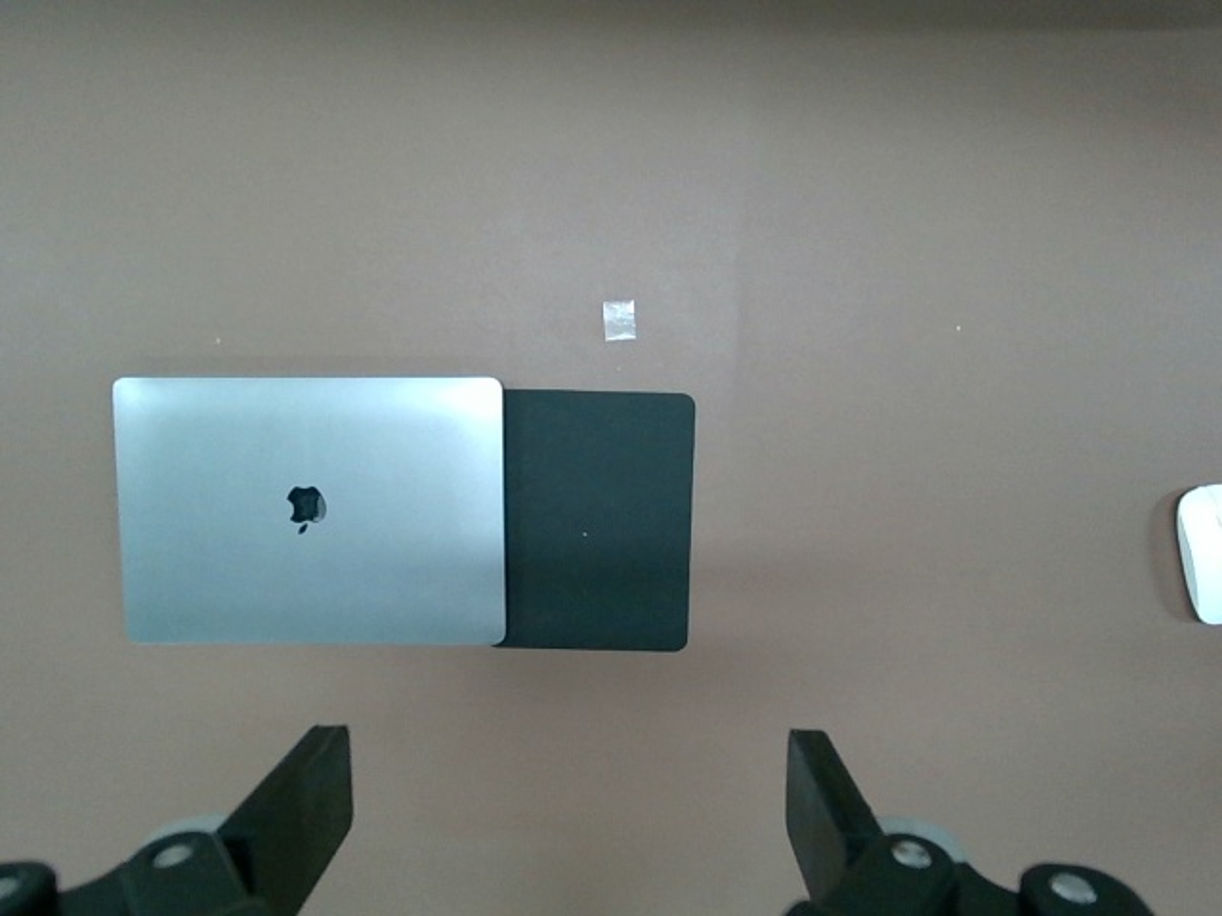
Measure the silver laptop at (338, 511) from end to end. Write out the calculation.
Real size ≈ 30.4 cm
Endpoints: (119, 511), (503, 511)
Size in pixels = 503 - 119 = 384 px
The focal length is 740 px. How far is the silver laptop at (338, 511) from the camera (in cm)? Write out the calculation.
Depth = focal length * real size / size in pixels = 740 * 30.4 / 384 = 58.6 cm
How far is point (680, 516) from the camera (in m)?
0.585
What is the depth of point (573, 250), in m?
0.568
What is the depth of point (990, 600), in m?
0.592
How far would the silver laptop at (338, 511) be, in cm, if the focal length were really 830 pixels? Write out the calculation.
Depth = focal length * real size / size in pixels = 830 * 30.4 / 384 = 65.7 cm
